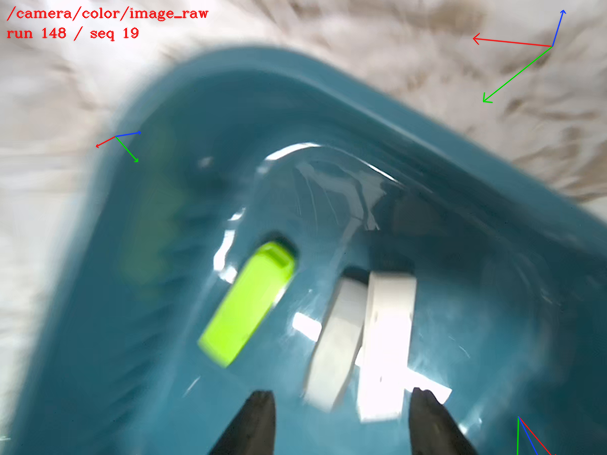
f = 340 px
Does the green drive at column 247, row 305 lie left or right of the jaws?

Left.

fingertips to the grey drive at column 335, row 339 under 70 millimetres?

Yep.

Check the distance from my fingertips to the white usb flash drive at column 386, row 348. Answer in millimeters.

45 millimetres.

